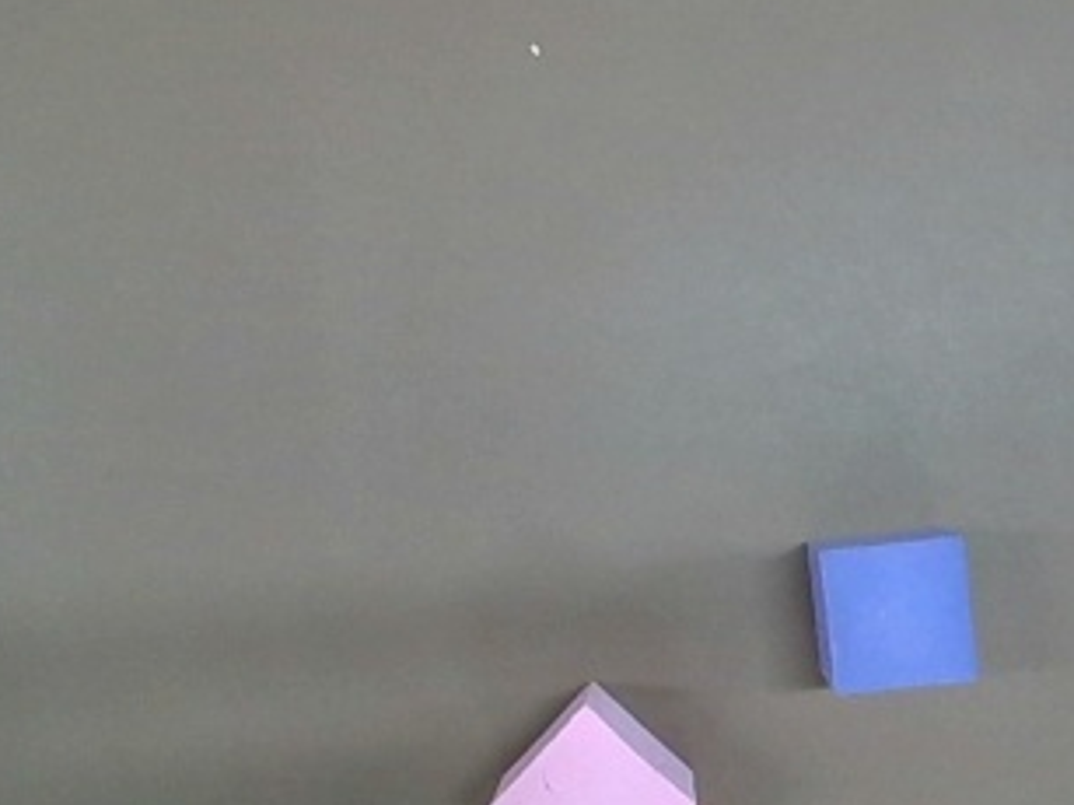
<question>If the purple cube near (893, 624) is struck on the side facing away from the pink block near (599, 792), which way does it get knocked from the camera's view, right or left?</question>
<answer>left</answer>
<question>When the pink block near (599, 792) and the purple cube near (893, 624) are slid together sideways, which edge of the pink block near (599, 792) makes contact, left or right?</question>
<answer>right</answer>
